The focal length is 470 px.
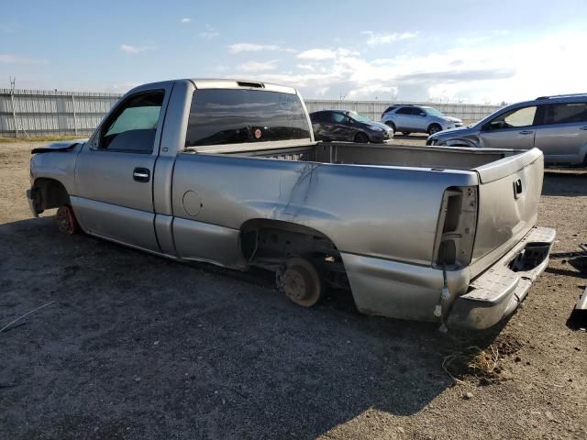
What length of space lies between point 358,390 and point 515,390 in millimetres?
943

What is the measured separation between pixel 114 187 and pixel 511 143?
9509mm

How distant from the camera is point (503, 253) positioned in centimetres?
350

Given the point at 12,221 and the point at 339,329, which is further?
the point at 12,221

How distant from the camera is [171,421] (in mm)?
2580

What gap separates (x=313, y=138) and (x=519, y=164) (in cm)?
283

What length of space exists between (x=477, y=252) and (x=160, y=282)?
115 inches

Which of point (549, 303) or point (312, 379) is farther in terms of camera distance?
point (549, 303)

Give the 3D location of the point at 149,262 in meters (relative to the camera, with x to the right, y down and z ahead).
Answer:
(-1.54, 0.46, 5.08)

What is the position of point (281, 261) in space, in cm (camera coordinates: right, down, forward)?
(-11, 36, 404)

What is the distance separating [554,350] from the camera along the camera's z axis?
3.30 m

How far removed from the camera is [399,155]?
16.8 feet

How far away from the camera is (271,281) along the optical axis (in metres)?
4.45

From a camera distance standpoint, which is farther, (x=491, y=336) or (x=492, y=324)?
(x=491, y=336)

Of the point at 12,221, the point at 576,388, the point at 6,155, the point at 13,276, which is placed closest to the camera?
the point at 576,388

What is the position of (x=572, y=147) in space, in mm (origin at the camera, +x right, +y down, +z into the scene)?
(6305, -1646, 10664)

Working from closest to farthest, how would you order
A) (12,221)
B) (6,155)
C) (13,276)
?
(13,276), (12,221), (6,155)

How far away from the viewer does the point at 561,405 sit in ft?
8.87

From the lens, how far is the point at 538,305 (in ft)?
13.1

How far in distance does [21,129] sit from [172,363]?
24.4 meters

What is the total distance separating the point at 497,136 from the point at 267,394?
10.2 metres

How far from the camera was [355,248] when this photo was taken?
3223 millimetres

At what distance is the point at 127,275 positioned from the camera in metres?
4.73
